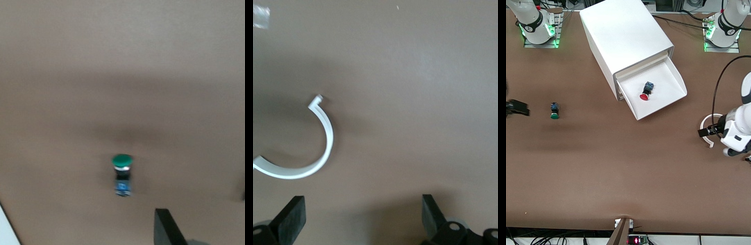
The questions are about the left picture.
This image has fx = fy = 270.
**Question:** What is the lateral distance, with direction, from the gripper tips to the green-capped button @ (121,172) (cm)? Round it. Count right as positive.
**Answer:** +6

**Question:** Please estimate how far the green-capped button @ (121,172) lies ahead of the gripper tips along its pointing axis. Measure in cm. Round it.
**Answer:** 35

